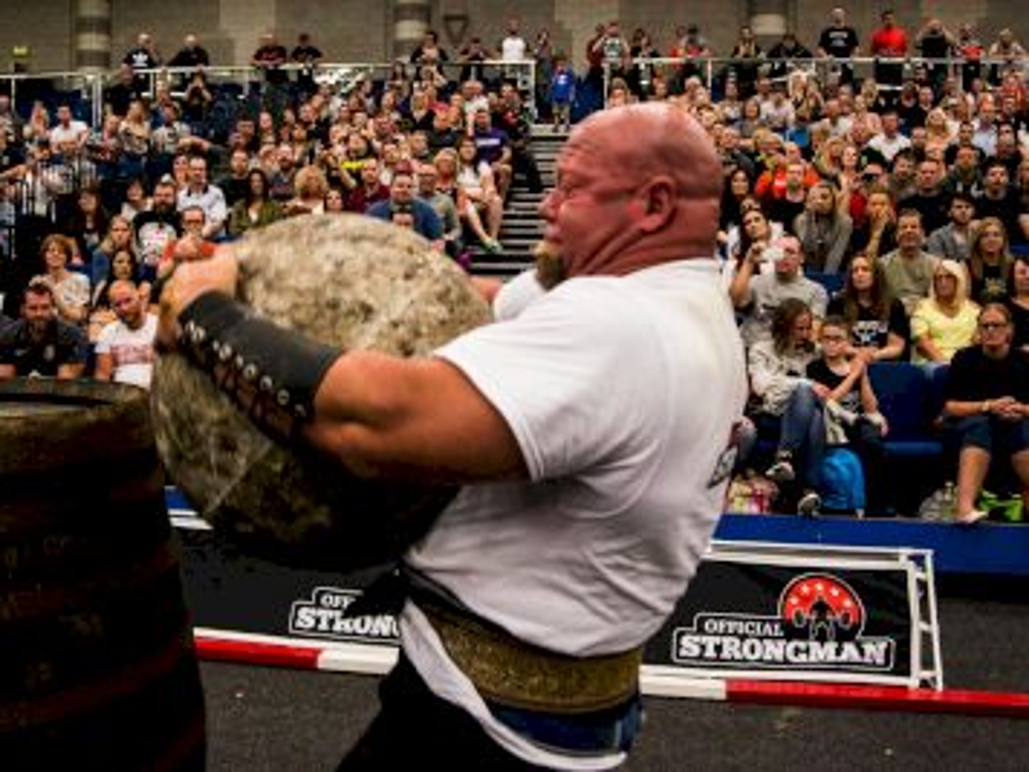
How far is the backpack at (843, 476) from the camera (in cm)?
629.7
